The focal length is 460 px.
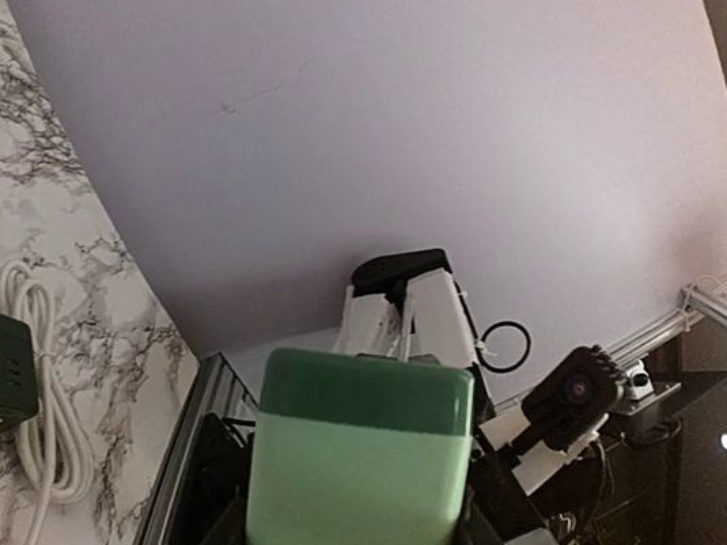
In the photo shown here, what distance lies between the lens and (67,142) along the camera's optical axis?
439 mm

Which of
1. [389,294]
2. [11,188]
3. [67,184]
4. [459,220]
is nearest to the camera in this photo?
[11,188]

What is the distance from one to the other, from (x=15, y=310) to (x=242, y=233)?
33.2 centimetres

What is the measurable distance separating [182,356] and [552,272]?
510 mm

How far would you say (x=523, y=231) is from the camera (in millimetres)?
598

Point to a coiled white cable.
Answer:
(49, 415)

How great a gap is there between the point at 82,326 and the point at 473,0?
560 mm

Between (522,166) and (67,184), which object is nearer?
(67,184)

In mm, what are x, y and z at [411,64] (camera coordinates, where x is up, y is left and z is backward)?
(248, -58, -510)

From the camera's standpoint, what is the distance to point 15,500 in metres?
0.200

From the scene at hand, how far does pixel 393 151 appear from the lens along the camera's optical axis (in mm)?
544

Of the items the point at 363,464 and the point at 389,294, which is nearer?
the point at 363,464

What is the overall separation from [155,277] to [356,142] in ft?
1.010

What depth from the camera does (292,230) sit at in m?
0.560

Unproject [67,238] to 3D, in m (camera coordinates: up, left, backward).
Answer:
(0.034, 0.285, -0.379)

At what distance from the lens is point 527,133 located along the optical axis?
554mm

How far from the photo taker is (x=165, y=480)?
361 millimetres

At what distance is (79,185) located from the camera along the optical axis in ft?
1.428
